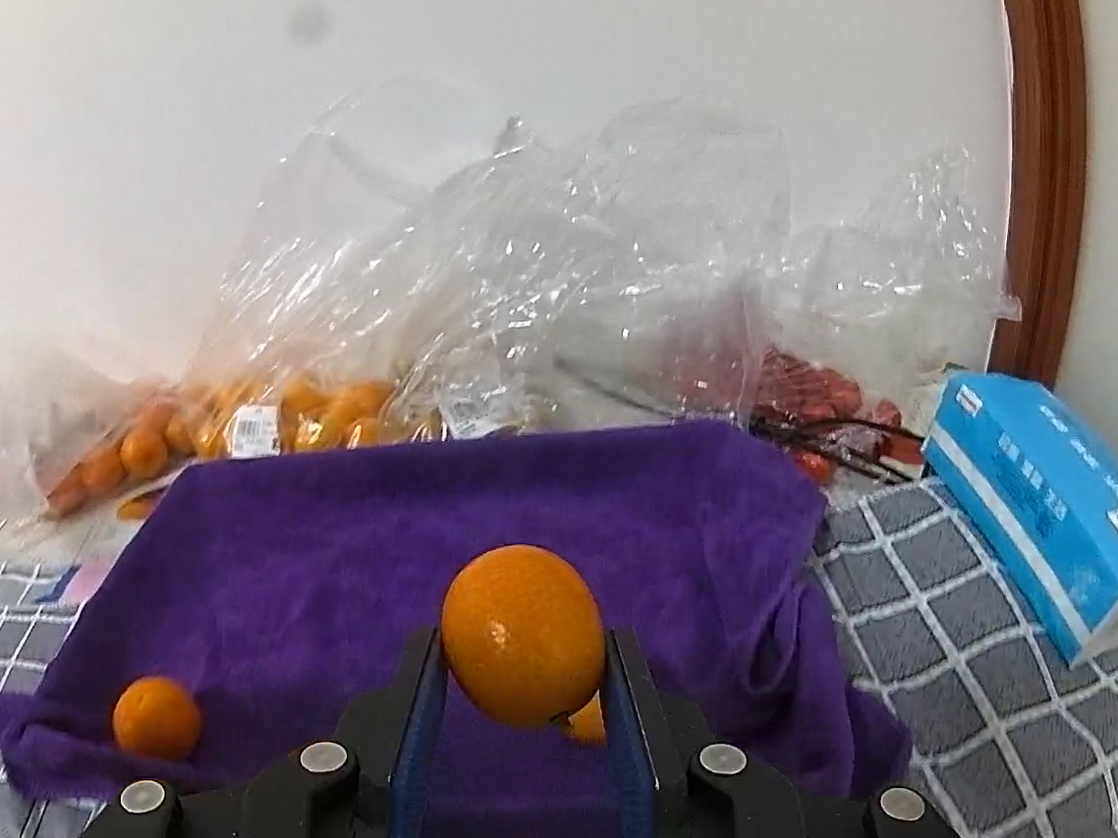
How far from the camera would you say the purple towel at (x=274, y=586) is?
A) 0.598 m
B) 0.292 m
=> B) 0.292 m
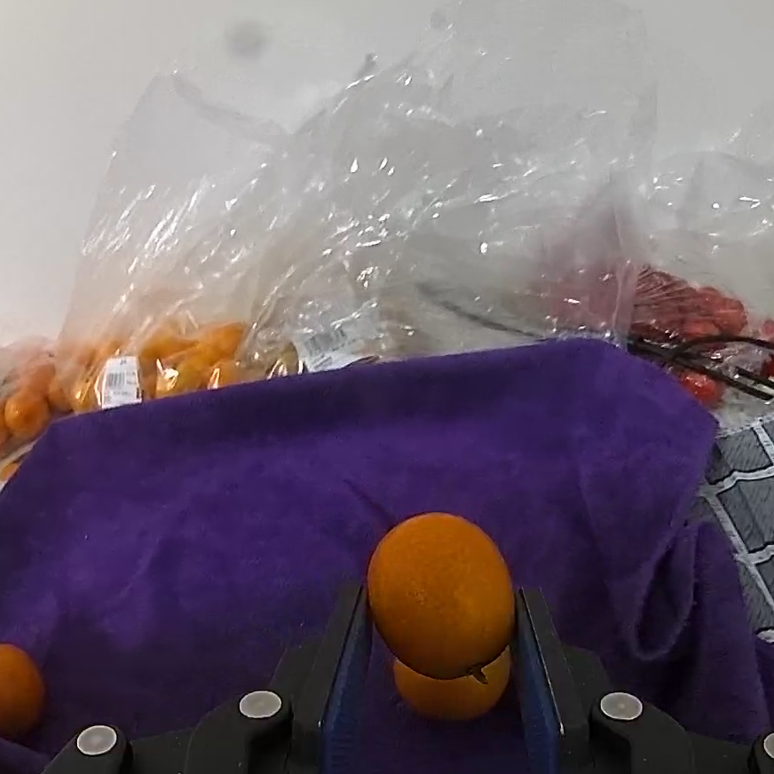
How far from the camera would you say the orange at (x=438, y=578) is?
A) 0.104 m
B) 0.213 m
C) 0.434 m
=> A) 0.104 m
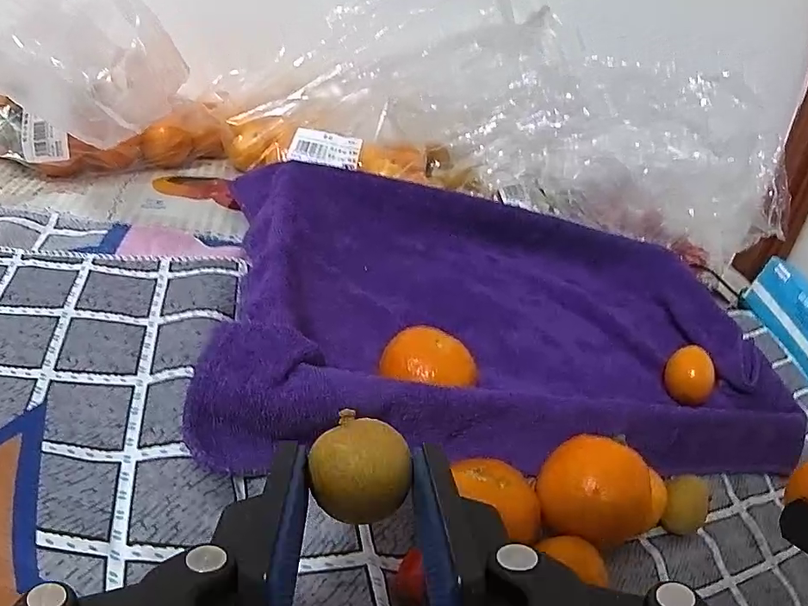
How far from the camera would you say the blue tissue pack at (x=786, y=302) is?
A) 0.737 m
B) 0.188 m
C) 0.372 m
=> C) 0.372 m
